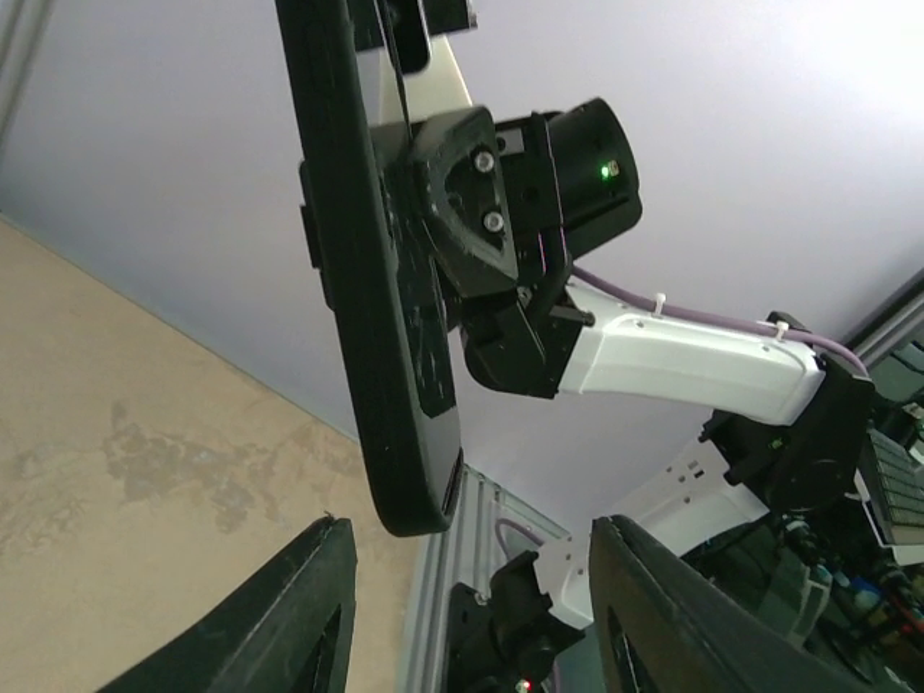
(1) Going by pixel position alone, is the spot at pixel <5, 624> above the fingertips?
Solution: No
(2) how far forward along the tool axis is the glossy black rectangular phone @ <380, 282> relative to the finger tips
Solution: 2.0cm
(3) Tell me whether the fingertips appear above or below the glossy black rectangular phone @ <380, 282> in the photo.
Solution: Below
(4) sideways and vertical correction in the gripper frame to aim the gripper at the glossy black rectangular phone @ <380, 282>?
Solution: Left by 1.6cm; up by 4.0cm
